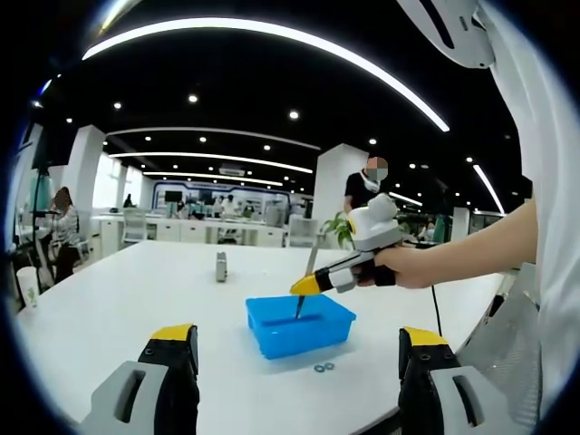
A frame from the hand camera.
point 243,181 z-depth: 5109 millimeters
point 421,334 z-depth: 87 millimeters
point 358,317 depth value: 398 millimeters
